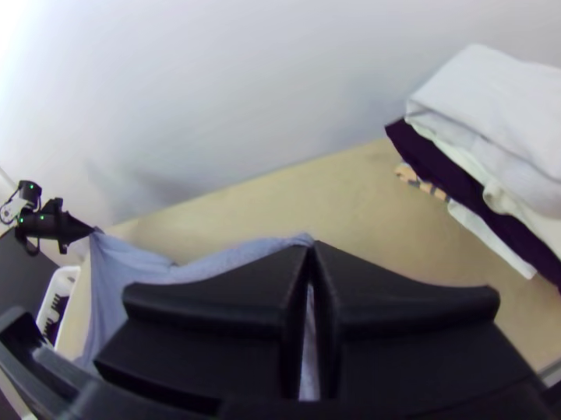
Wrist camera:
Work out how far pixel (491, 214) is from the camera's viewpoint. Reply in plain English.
The z-distance from the camera to pixel (491, 214) is 8.1 inches.
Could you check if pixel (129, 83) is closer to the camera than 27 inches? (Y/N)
Y
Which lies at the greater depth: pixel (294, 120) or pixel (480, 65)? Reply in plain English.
Between pixel (480, 65) and pixel (294, 120), the one that lies farther from the camera is pixel (294, 120).
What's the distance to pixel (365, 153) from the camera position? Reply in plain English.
Seen from the camera, pixel (365, 153) lies at a depth of 16.0 inches.
